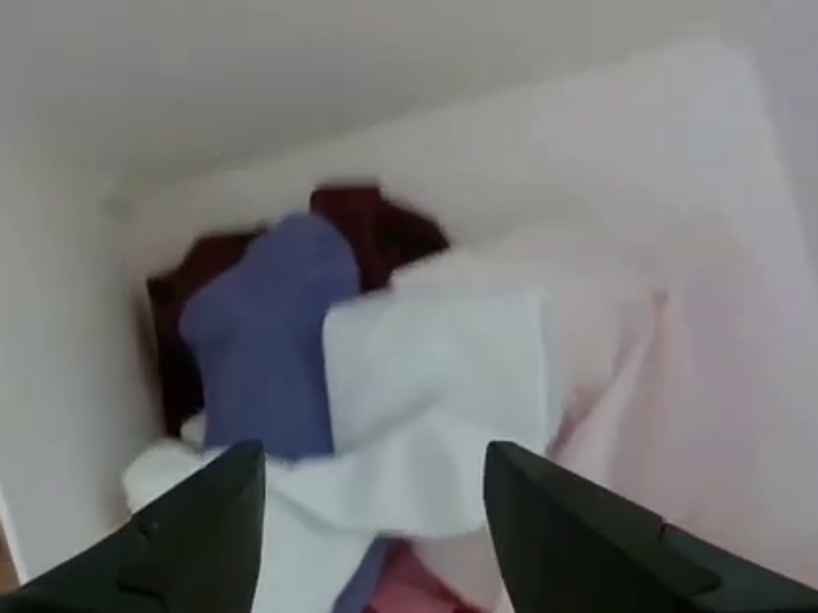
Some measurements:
what is distance of the white cloth near <432, 391> to the camera
(Unit: centimetres) Round it. Don't use digits. -> twenty-one centimetres
how far left-right is the white cloth near <432, 391> relative to the hand
(Unit: centimetres) Round it. Don't use digits. -> three centimetres right
